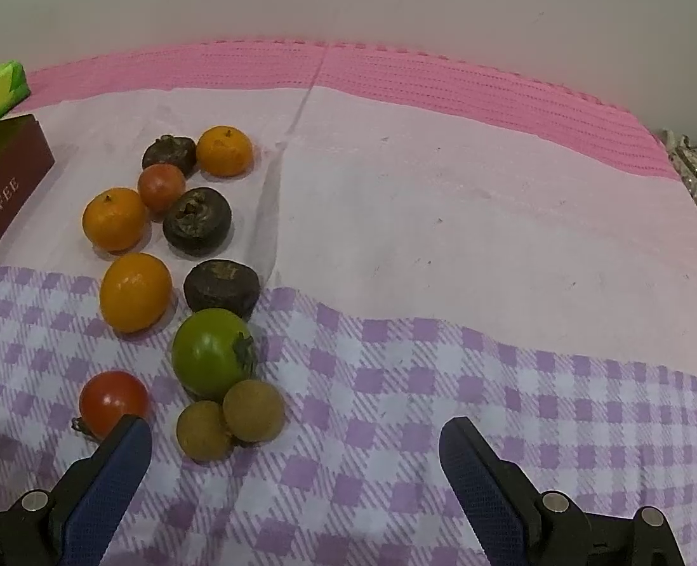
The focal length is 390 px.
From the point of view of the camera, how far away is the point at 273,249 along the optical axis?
20.4cm

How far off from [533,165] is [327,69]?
0.230m

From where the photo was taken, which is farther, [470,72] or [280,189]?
[470,72]

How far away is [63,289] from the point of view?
18.5 cm

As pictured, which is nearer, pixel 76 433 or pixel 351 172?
pixel 76 433

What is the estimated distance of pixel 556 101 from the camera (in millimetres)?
398

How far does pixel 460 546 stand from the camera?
0.134 meters

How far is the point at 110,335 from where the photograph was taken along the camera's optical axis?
0.172 meters

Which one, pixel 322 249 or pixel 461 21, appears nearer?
pixel 322 249

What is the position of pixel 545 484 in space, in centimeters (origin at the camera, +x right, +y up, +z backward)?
(9.8, -9.2, -15.2)

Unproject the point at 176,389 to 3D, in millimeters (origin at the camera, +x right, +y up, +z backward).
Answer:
(-77, -48, -160)

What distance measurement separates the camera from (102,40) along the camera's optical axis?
403 mm

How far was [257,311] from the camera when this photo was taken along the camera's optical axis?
0.185 meters

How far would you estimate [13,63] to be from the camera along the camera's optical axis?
0.311 metres

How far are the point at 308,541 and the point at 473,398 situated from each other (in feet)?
0.319

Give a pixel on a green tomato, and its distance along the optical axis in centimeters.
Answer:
[211, 353], 14.4 centimeters

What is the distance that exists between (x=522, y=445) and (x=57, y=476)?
219mm

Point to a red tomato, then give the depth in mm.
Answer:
(113, 400), 131 mm

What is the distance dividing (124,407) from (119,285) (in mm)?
58
